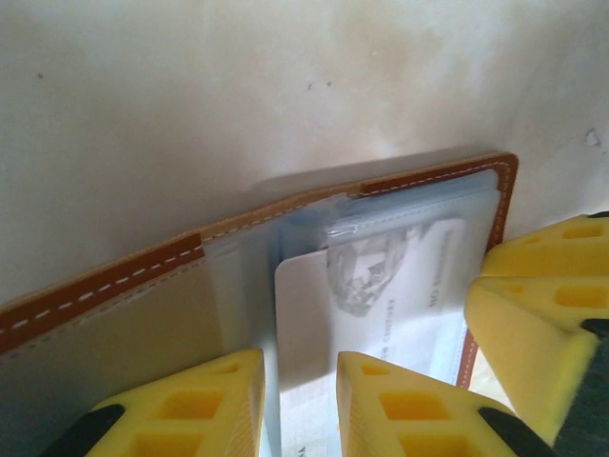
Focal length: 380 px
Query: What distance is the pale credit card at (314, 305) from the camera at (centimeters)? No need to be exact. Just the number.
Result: 9
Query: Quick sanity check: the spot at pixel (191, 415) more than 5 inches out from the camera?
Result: No.
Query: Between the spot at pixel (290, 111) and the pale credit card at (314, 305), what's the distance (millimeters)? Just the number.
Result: 45
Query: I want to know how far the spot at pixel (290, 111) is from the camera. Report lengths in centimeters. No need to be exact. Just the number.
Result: 8
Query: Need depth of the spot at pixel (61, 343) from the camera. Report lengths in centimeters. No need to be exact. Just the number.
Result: 8
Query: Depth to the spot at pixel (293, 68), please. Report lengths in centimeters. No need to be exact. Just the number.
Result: 8
